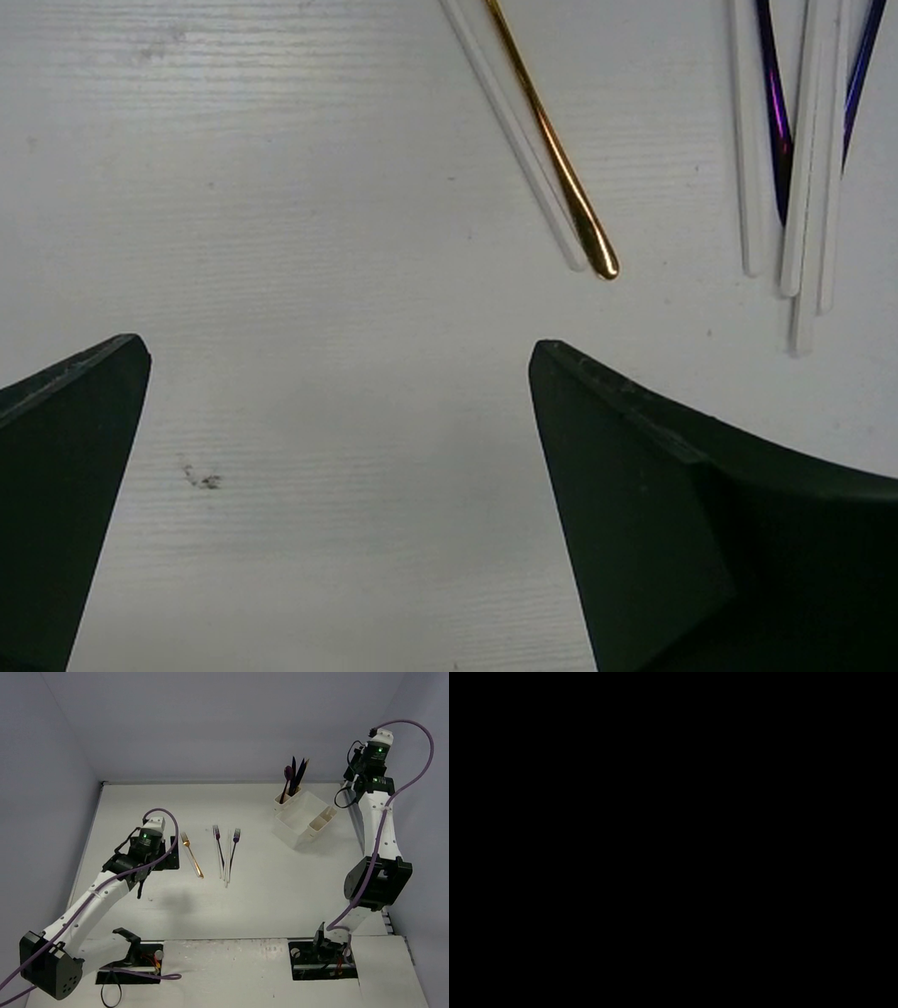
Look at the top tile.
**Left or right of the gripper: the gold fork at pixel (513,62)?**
right

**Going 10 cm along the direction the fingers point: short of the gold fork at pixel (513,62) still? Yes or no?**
yes

